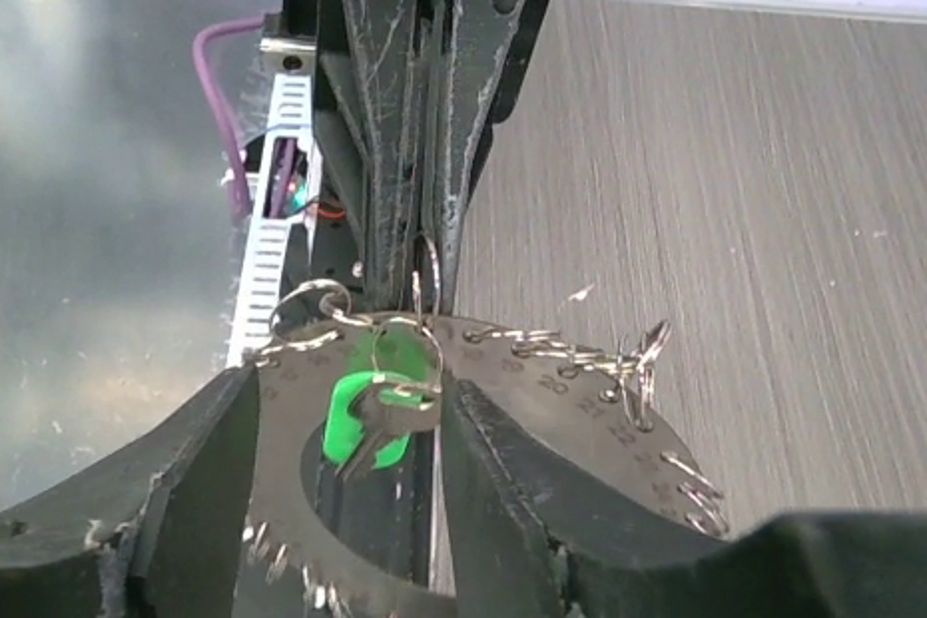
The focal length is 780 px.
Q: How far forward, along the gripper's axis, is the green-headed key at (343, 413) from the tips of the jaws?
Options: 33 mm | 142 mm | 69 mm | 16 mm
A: 16 mm
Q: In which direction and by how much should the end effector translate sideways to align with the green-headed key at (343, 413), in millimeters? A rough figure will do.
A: Left 1 mm
